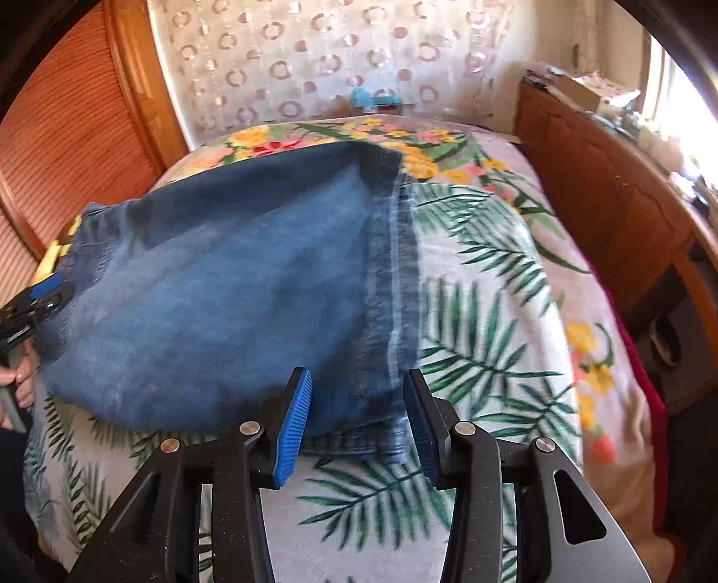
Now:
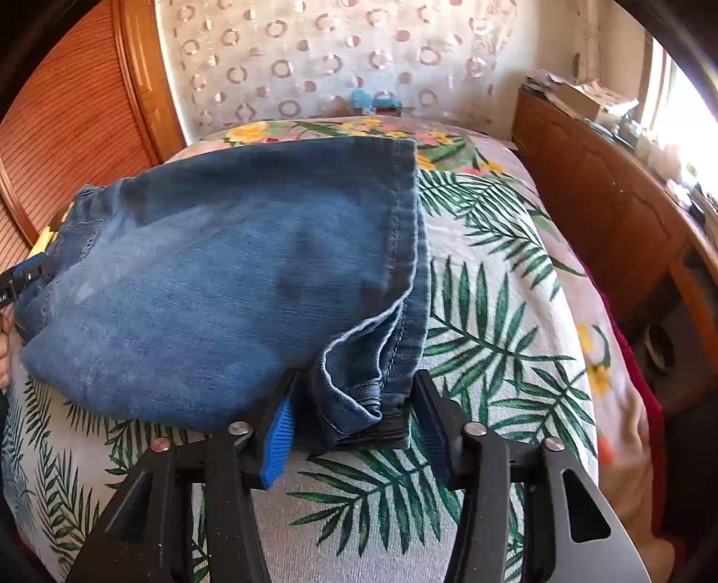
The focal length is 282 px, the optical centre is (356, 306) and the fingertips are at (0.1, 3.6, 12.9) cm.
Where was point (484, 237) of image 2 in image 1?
[478, 253]
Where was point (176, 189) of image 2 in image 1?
[177, 210]
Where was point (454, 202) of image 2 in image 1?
[448, 217]
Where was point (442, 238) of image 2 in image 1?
[436, 257]
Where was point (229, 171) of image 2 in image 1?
[224, 189]
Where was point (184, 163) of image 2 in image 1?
[182, 183]
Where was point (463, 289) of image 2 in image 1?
[455, 309]
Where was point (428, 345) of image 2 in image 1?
[421, 364]
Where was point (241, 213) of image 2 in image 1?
[238, 228]
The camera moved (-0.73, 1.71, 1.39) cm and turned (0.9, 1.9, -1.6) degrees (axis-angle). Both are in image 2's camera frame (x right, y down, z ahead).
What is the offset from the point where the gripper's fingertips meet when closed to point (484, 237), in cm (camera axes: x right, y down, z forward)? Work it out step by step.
In image 1: (478, 253)
Lens distortion: too large to triangulate
Depth by eye ≈ 19.5 cm
Right of the camera ≈ 9.8 cm
Down from the camera ≈ -5.3 cm
From the fingertips = (right, down, depth) - fingertips = (9.8, -5.3, 19.5) - (0.1, 3.6, 12.9) = (9.7, -8.9, 6.6) cm
Between the fingers? no
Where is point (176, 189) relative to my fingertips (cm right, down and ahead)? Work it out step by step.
In image 1: (177, 210)
Lens distortion: too large to triangulate
Depth by eye ≈ 18.7 cm
Right of the camera ≈ -15.2 cm
Down from the camera ≈ -10.0 cm
From the fingertips = (right, down, depth) - fingertips = (-15.2, -10.0, 18.7) - (0.1, 3.6, 12.9) = (-15.3, -13.6, 5.8) cm
Between the fingers? no
